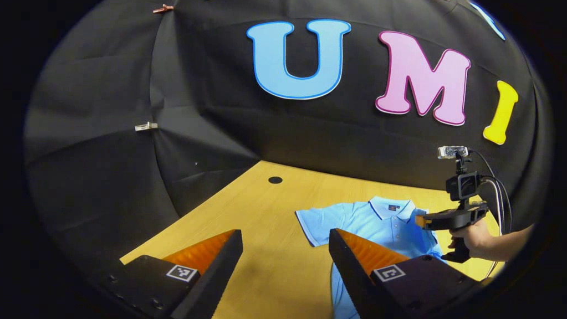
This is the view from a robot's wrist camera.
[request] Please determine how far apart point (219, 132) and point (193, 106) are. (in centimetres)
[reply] 17.8 cm.
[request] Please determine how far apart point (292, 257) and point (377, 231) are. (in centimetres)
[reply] 23.8 cm.
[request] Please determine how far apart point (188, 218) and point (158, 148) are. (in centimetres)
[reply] 41.1 cm.
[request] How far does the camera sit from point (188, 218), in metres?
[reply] 0.436 m.
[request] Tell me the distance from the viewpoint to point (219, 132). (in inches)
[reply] 27.7 in.
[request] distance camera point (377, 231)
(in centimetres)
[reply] 39.1 cm.
